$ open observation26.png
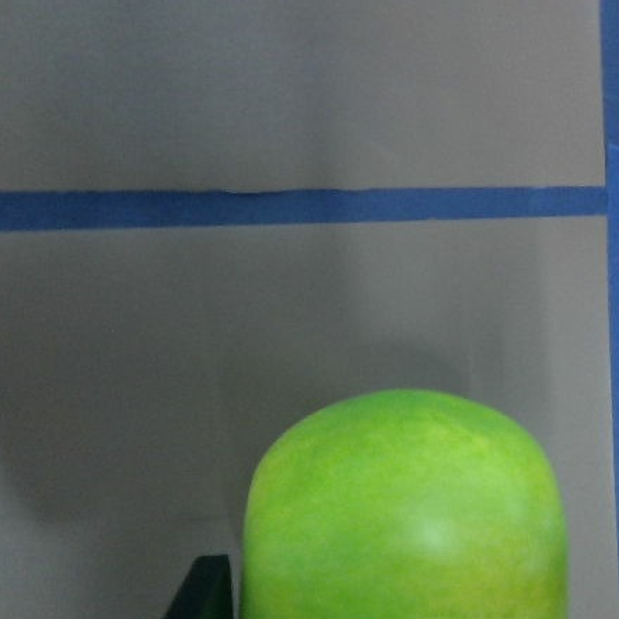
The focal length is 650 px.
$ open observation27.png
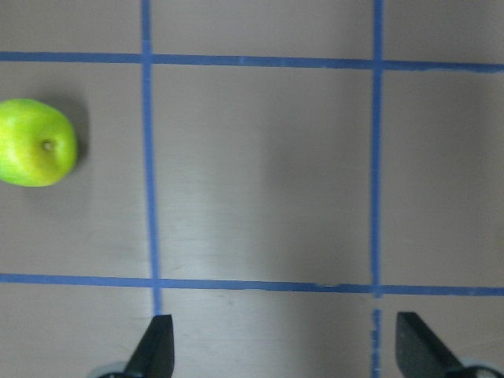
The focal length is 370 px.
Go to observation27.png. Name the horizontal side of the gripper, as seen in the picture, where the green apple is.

Left

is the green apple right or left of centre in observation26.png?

Right

